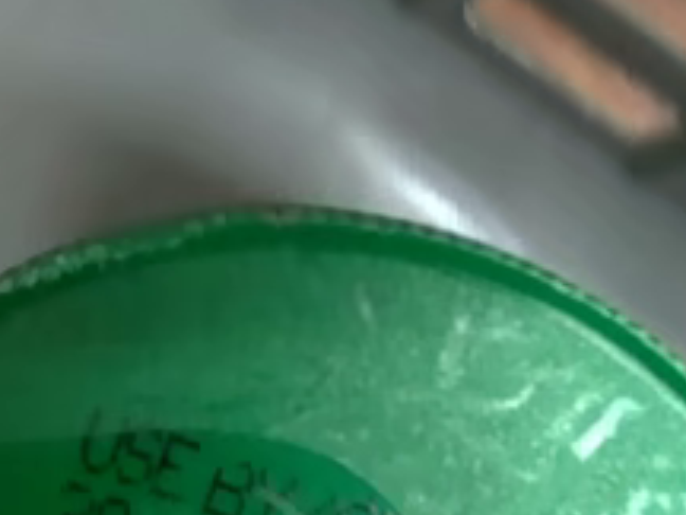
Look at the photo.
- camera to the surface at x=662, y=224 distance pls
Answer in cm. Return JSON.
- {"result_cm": 14.5}
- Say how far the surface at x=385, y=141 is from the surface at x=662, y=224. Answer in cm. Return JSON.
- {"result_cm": 3.9}
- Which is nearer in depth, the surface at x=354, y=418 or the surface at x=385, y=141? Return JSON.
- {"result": "surface at x=354, y=418"}
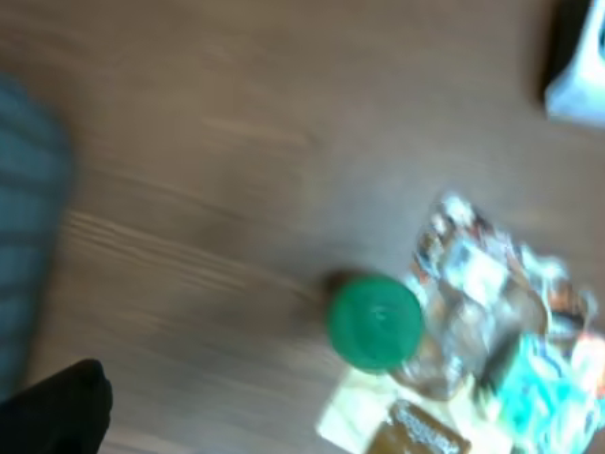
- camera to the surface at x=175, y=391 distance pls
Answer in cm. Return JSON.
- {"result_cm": 38.0}
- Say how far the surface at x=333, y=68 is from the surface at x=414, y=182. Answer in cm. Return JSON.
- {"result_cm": 12.2}
